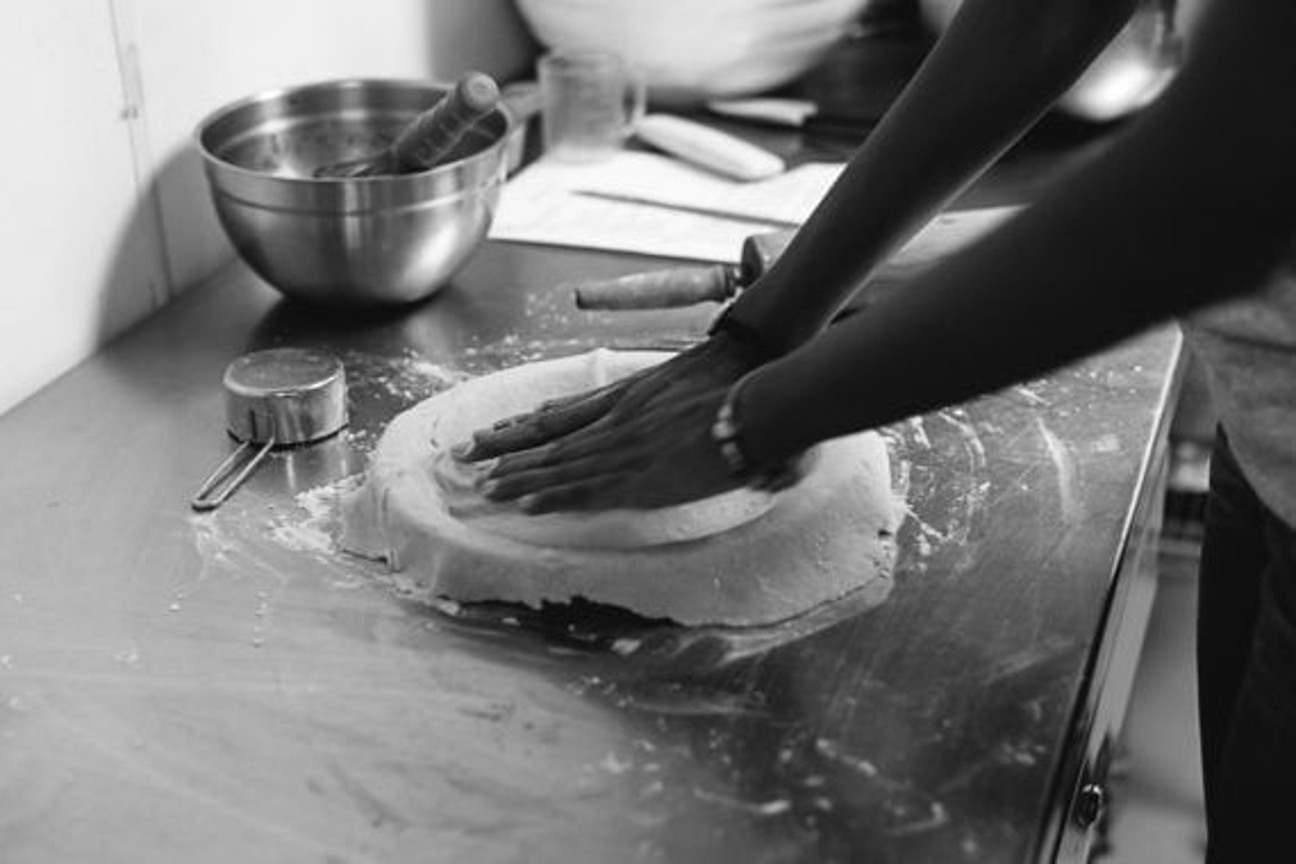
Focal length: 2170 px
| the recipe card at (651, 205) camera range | 176 cm |
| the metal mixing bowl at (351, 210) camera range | 145 cm |
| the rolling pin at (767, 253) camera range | 147 cm |
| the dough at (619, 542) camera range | 122 cm |
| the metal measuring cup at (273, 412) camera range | 135 cm |
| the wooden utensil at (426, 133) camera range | 147 cm |
